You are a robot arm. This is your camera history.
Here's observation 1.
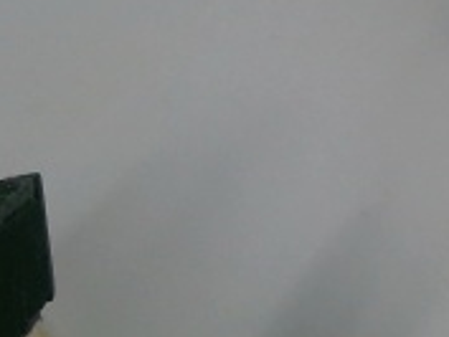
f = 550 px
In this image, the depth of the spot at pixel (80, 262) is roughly 21.3 cm.
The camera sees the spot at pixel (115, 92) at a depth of 25.8 cm.
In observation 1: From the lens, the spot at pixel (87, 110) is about 25.2 cm away.
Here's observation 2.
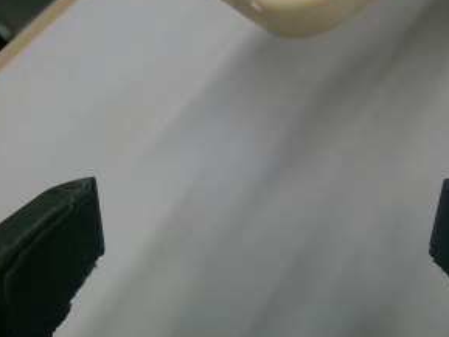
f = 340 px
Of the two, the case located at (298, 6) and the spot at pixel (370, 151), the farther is the spot at pixel (370, 151).
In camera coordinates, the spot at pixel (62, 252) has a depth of 7.4 cm.
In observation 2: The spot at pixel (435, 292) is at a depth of 12.4 cm.
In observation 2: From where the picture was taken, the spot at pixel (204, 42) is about 25.1 cm away.
